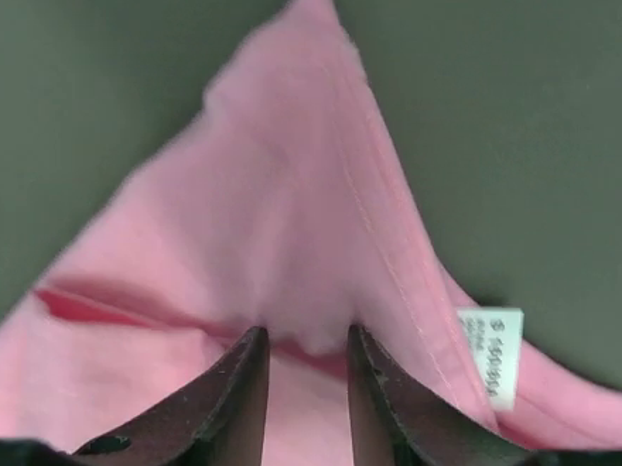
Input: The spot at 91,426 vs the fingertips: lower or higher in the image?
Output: Lower.
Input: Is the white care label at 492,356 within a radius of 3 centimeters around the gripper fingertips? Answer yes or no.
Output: No.
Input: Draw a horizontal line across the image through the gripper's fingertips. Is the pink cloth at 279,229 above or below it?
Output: Above.
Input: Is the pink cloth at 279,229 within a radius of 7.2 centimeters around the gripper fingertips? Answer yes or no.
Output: Yes.
